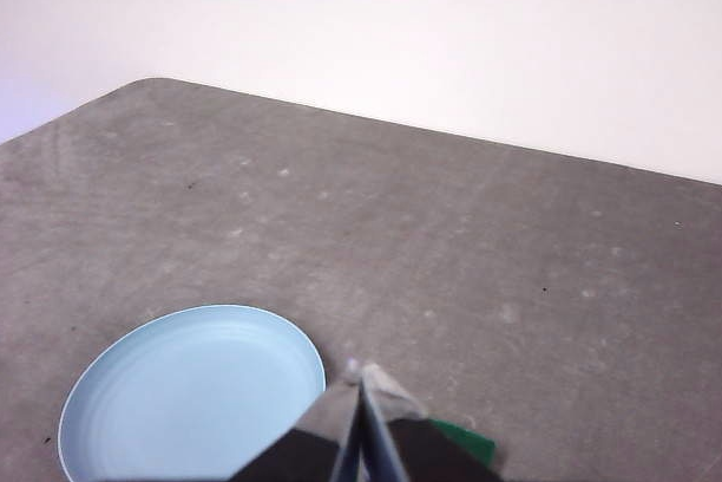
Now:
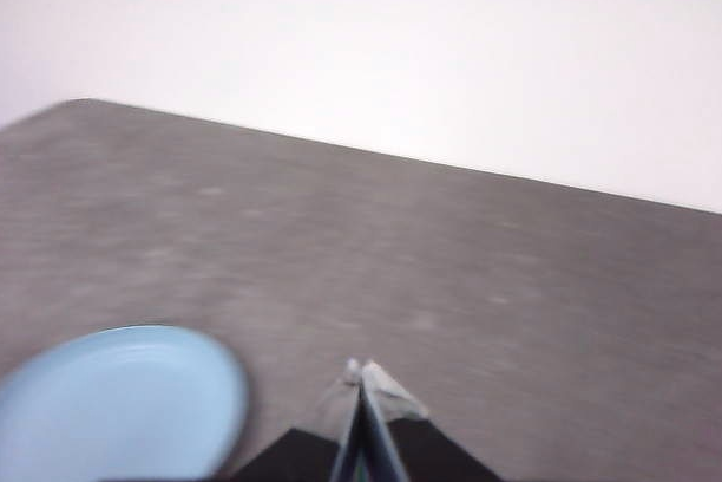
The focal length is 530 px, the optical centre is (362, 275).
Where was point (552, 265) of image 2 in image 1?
[643, 257]
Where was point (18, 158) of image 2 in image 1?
[99, 136]
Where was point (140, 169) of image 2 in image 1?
[216, 149]
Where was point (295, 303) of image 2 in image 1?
[372, 288]
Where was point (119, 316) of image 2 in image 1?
[202, 294]
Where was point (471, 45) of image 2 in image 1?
[560, 22]
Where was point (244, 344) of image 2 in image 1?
[323, 328]
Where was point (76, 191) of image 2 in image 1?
[155, 170]
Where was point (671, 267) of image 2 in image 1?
out of view
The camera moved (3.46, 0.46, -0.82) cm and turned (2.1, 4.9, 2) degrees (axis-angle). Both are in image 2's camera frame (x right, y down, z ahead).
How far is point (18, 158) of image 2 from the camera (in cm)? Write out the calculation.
In image 1: (99, 136)
Lens distortion: small
Without the rotation = (99, 136) rotated by (-2.1, -4.9, -2) degrees = (38, 161)
Disparity in x = 38 - 18 = 20 px
Pixels from centre = 38 - 362 = -324 px
Depth = (focal length × move right - pixels from centre × move ahead) / disparity = (530 × 3.46 - (-324) × (-0.82)) / 20 = (1833.8 - 265.68) / 20 = 1568.12 / 20 = 78.4 cm
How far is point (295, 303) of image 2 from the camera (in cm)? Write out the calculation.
In image 1: (372, 288)
Lens distortion: small
Without the rotation = (372, 288) rotated by (-2.1, -4.9, -2) degrees = (327, 308)
Disparity in x = 327 - 295 = 32 px
Pixels from centre = 327 - 362 = -35 px
Depth = (focal length × move right - pixels from centre × move ahead) / disparity = (530 × 3.46 - (-35) × (-0.82)) / 32 = (1833.8 - 28.7) / 32 = 1805.1 / 32 = 56.4 cm
